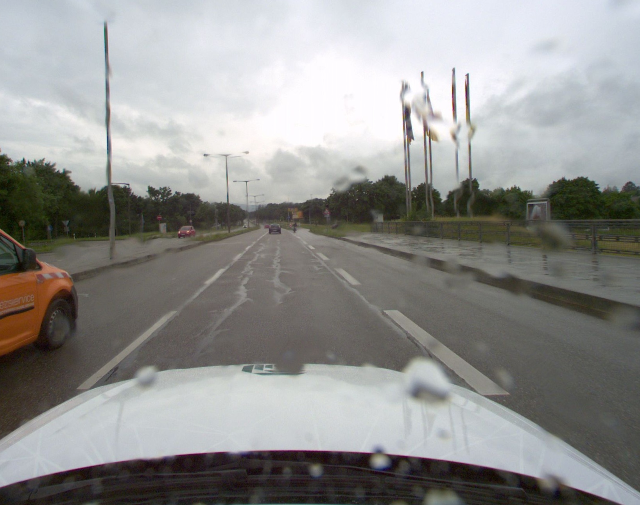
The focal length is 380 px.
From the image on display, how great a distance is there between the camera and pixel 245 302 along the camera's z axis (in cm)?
710

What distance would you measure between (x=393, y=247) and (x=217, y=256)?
8.29 m

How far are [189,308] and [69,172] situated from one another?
238 ft

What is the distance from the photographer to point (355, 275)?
1083 centimetres

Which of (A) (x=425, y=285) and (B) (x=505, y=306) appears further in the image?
(A) (x=425, y=285)

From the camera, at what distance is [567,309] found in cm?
694

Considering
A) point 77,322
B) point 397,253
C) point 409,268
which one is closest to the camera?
point 77,322

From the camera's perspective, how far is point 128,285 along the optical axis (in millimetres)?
8707

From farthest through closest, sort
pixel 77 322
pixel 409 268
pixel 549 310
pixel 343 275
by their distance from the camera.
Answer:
pixel 409 268 → pixel 343 275 → pixel 549 310 → pixel 77 322

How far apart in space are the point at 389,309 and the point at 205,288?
420 cm

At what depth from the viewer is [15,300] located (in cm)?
337

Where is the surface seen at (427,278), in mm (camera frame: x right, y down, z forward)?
(2658, 623, 10306)

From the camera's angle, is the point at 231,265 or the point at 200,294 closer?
the point at 200,294

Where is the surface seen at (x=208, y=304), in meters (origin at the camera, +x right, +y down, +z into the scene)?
(-2.12, 0.97, 6.98)

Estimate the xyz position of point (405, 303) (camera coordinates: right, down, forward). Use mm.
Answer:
(1489, 892, 7291)

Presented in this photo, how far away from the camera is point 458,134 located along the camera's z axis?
5467 centimetres

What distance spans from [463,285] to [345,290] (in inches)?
108

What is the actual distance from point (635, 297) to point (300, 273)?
23.1ft

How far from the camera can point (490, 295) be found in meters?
8.06

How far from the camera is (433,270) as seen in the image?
1185 cm

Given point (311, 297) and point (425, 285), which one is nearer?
point (311, 297)

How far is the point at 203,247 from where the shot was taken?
73.4 feet

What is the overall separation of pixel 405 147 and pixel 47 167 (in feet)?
190
